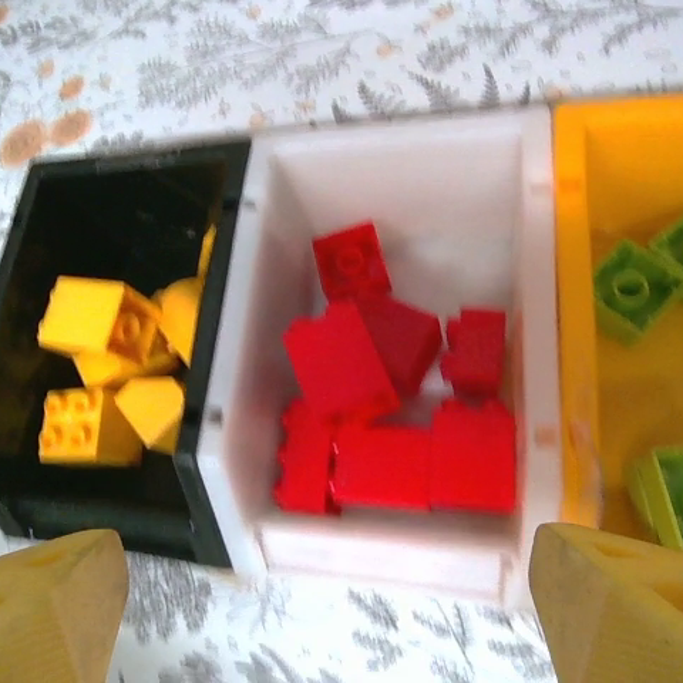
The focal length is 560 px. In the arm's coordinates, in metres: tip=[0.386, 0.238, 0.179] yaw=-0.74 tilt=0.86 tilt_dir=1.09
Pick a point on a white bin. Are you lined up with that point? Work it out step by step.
White bin: pixel (389, 558)
Going straight down, the gripper lands at: (419, 559)
Error right in the picture ≈ -0.011 m
Error up in the picture ≈ 0.001 m
Picture right, in the arm's axes = (cos(yaw), sin(yaw)) = (cos(-0.74), sin(-0.74)) = (0.738, -0.674)
Picture up, in the arm's axes = (-sin(yaw), cos(yaw)) = (0.674, 0.738)
Move = error right · picture right + error up · picture up = -0.011 · (0.738, -0.674) + 0.001 · (0.674, 0.738) = (-0.007, 0.008) m
New position = tip + move = (0.386, 0.238) + (-0.007, 0.008) = (0.379, 0.246) m
Distance to move = √((-0.007)² + 0.008²) = 0.011 m
Lined up (within 0.02 m)? 0.011 < 0.02, so yes
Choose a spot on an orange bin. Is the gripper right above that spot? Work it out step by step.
Orange bin: pixel (631, 185)
Going straight down, the gripper lands at: (419, 559)
Error right in the picture ≈ 0.096 m
Error up in the picture ≈ 0.136 m
Picture right, in the arm's axes = (cos(yaw), sin(yaw)) = (cos(-0.74), sin(-0.74)) = (0.738, -0.674)
Picture up, in the arm's axes = (-sin(yaw), cos(yaw)) = (0.674, 0.738)
Move = error right · picture right + error up · picture up = 0.096 · (0.738, -0.674) + 0.136 · (0.674, 0.738) = (0.163, 0.036) m
New position = tip + move = (0.386, 0.238) + (0.163, 0.036) = (0.549, 0.274) m
Distance to move = √(0.163² + 0.036²) = 0.167 m
Lined up (within 0.02 m)? 0.167 ≥ 0.02, so no
